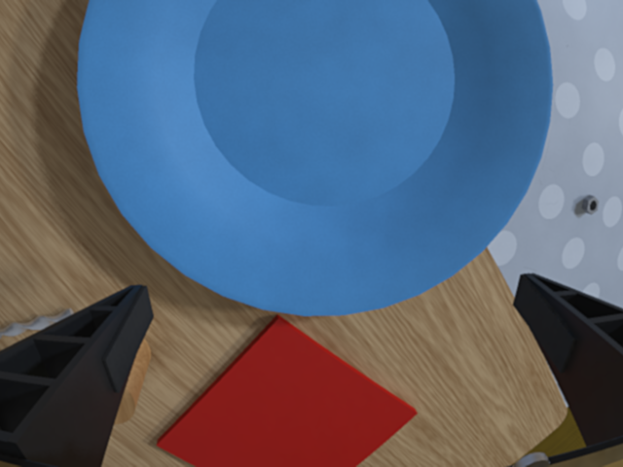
Q1. What's the depth of the surface at 390,205 in this frame?
A1. Its depth is about 189 mm.

Q2. What's the depth of the surface at 109,100 in this frame?
A2. Its depth is about 144 mm.

Q3. What's the depth of the tile at 286,409 in this frame?
A3. Its depth is about 213 mm.

Q4. What's the depth of the nut at 593,205 in this frame?
A4. Its depth is about 216 mm.

Q5. What's the depth of the surface at 265,165 in this frame?
A5. Its depth is about 177 mm.

Q6. What's the depth of the surface at 271,186 in this frame?
A6. Its depth is about 180 mm.

Q7. Which is nearer to us in this shot, the surface at 444,408 or the plate at 316,138?
A7. It's the plate at 316,138.

